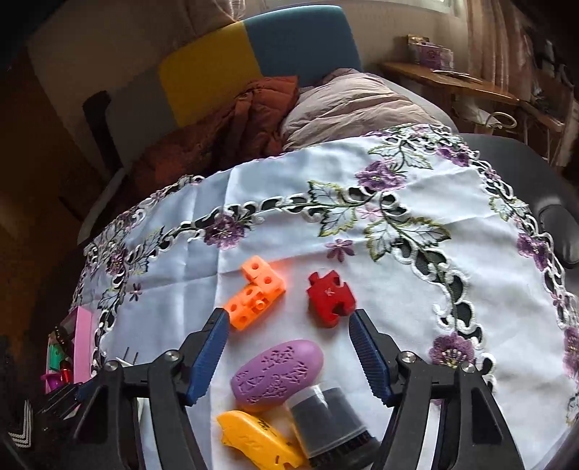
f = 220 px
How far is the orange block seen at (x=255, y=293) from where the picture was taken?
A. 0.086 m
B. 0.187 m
B

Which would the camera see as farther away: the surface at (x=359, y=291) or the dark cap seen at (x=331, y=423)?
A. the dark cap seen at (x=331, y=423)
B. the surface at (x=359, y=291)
B

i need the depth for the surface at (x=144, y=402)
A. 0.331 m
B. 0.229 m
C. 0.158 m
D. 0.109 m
C

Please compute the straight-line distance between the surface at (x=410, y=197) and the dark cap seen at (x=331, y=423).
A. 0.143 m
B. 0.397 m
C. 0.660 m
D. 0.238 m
D

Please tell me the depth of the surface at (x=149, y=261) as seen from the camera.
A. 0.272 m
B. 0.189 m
A

